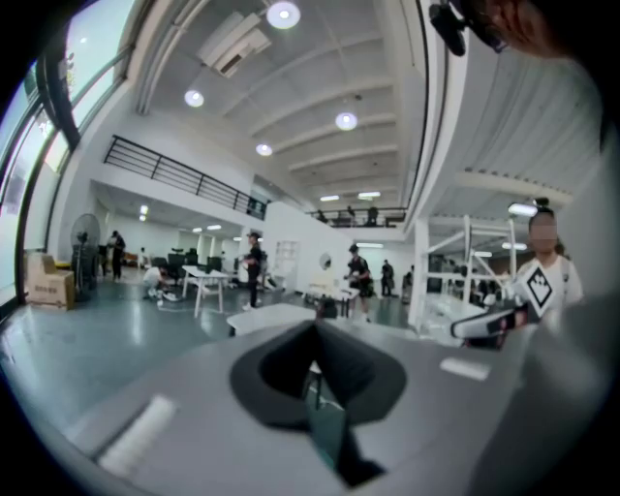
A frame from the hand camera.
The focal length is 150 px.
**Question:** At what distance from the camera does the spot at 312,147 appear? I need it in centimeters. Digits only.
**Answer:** 576.5

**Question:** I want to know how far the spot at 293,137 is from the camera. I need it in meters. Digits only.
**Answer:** 5.239

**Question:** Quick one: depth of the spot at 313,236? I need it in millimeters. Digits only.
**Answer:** 4972

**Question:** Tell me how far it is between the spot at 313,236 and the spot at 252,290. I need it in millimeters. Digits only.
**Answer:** 2865

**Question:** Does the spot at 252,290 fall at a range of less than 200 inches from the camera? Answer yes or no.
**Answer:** Yes.

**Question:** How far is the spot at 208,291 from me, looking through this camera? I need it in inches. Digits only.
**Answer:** 87.6

